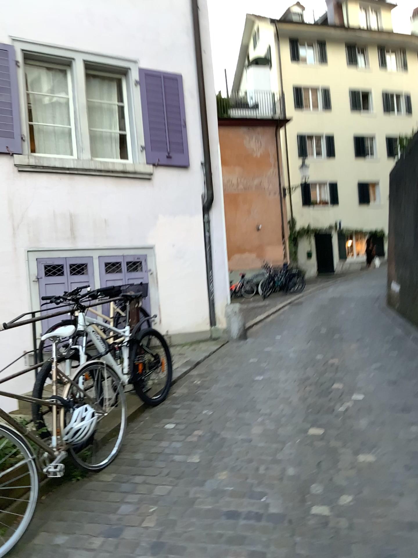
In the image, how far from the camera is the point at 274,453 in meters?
3.05

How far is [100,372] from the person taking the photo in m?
3.21

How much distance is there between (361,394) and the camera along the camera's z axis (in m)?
4.05

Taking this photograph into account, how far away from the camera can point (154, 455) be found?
312cm

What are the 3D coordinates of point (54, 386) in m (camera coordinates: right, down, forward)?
(-0.98, 0.72, 2.97)

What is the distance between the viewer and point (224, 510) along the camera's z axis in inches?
95.7

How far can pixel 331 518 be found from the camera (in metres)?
2.29

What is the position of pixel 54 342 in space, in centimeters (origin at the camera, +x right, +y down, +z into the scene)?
(-97, 44, 294)

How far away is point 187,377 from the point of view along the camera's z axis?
16.1 ft

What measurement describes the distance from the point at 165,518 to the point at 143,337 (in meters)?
1.94

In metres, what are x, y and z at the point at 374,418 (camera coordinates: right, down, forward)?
(1.26, 1.10, 3.52)

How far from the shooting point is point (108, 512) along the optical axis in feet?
8.05

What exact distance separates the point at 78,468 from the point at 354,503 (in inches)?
64.1

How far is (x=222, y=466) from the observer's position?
2912 millimetres
